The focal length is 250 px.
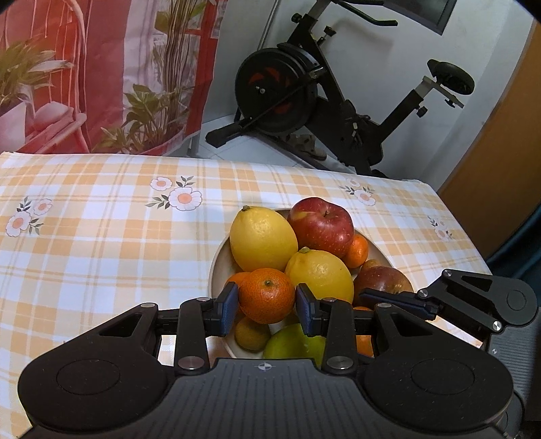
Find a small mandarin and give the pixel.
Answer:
(266, 295)

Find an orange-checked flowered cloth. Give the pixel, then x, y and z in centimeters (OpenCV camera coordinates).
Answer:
[101,236], at (-16.2, 0.8, 21.3)

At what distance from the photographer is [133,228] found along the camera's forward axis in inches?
9.06

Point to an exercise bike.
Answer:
(338, 101)

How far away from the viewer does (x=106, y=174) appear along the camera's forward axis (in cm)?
26.8

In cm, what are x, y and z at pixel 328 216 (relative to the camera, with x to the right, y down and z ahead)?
(5.8, -1.1, 22.4)

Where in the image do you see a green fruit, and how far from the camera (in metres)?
(290, 341), 0.153 metres

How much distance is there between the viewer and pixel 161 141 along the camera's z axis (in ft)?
2.372

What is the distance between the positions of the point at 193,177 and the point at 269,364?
0.278 m

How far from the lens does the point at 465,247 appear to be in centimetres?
37.6

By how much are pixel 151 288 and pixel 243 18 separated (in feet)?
4.512

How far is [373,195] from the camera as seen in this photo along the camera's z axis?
1.275 ft

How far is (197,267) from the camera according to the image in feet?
0.733

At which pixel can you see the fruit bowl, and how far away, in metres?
(216,270), 0.200 metres

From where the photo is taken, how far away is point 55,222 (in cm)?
20.3

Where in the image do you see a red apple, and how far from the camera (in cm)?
(321, 224), 21.8 cm

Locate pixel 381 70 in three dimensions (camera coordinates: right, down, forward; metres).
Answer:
(0.591, -0.807, 0.997)

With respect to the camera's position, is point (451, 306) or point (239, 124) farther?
point (239, 124)

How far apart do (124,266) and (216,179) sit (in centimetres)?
16.0

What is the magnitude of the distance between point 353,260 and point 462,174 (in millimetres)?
666

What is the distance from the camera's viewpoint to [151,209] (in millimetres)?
253

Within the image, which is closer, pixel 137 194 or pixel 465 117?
pixel 137 194

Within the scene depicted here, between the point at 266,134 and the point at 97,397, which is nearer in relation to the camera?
the point at 97,397
